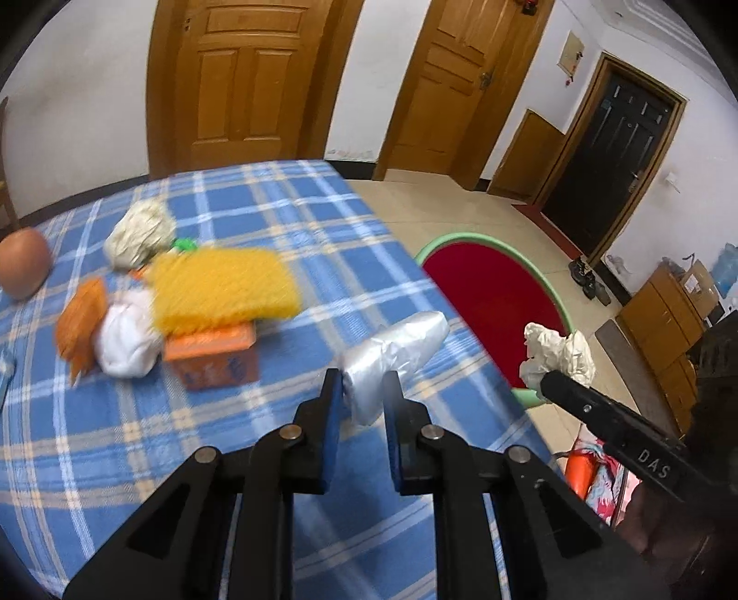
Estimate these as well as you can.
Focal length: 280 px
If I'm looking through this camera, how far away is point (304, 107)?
~1.33 m
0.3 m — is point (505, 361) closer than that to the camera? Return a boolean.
False
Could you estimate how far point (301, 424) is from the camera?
~0.08 m
